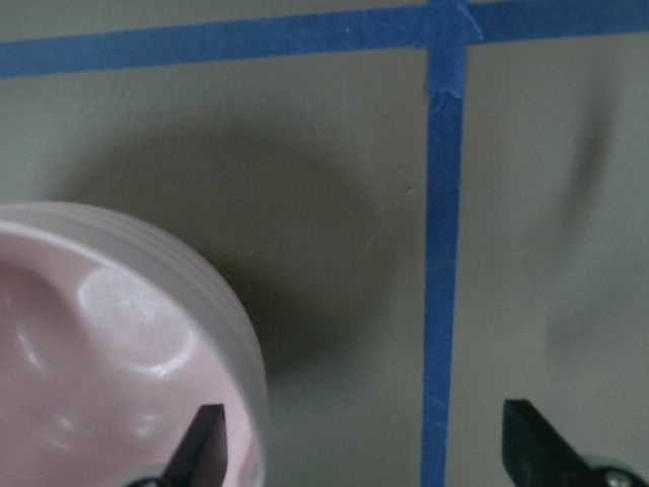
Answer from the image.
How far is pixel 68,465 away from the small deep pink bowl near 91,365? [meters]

around 0.03 m

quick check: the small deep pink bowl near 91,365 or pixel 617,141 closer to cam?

pixel 617,141

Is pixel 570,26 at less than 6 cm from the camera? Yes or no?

no

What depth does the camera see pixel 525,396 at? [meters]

around 0.17 m

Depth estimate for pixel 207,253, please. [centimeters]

around 16 cm

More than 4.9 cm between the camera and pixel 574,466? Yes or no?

yes

